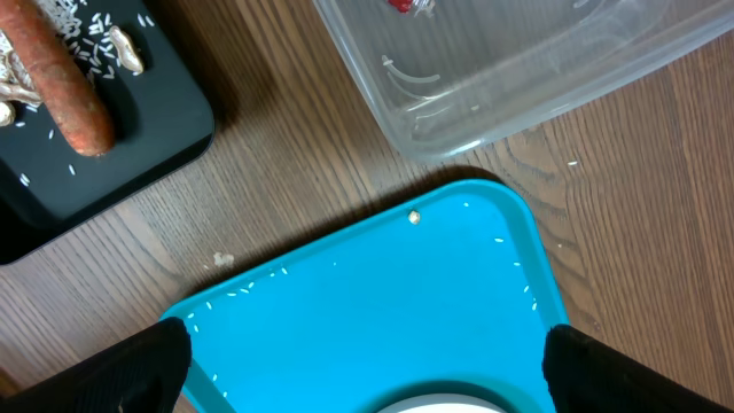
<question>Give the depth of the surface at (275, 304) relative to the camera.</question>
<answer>28.9 cm</answer>
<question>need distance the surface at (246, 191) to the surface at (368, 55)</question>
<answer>12.4 cm</answer>
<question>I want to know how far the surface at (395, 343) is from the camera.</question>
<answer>30.5 cm</answer>
